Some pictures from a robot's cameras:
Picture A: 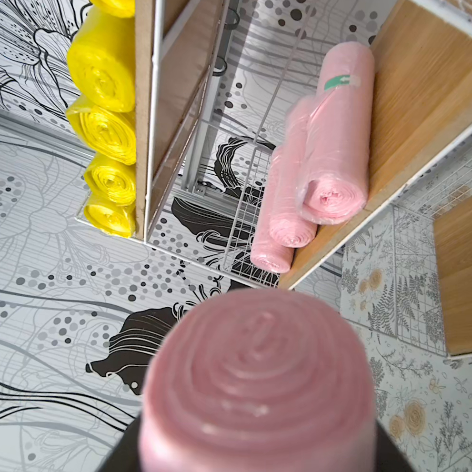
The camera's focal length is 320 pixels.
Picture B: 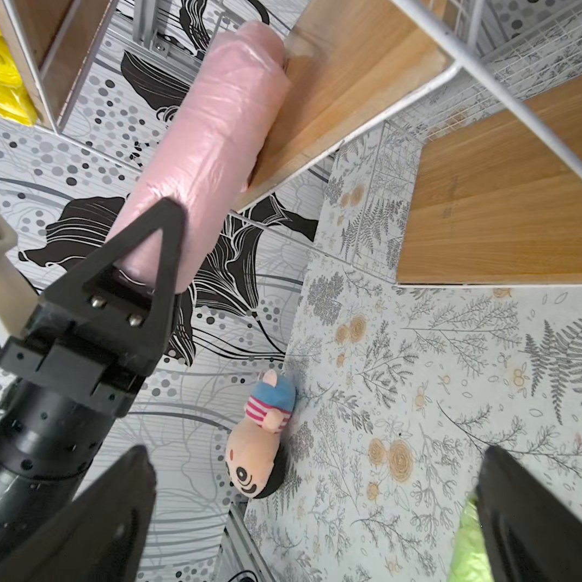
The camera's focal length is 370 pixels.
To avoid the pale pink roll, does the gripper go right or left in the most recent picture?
Right.
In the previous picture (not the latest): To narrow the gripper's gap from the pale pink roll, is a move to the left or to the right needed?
Right.
